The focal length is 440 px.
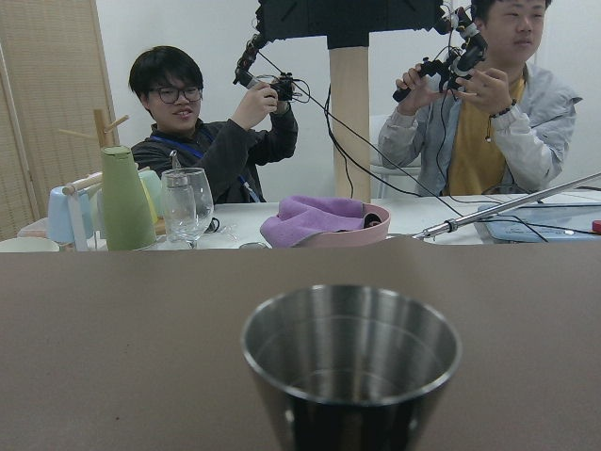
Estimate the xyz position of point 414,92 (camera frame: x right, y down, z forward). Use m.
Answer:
(0.289, -0.335, 1.108)

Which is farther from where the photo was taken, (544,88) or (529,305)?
(544,88)

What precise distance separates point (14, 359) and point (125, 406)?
13.2 cm

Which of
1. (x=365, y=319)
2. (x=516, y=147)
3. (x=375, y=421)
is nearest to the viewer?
(x=375, y=421)

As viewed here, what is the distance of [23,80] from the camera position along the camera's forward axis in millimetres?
1611

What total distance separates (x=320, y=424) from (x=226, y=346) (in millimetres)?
217

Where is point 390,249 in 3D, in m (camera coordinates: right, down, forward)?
(0.110, 0.029, 0.538)

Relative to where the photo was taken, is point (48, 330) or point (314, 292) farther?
point (48, 330)

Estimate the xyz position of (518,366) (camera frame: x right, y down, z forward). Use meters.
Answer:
(0.153, 0.100, 0.307)

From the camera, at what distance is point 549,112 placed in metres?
1.144

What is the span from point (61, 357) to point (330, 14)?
3.098 ft

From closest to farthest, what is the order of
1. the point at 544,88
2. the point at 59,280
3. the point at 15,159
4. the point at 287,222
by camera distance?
the point at 59,280, the point at 287,222, the point at 544,88, the point at 15,159

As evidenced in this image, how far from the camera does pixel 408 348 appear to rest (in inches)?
8.59

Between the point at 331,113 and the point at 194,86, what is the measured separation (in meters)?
0.368

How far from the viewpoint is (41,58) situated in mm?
1671

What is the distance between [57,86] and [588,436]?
1.989 m

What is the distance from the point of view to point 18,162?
1615mm

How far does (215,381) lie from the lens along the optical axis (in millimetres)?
312

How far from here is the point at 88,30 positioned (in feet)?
6.036

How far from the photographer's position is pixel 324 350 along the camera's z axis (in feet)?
0.746

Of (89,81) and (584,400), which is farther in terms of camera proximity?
(89,81)

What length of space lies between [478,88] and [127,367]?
3.229 feet

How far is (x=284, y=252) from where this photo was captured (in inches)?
21.85
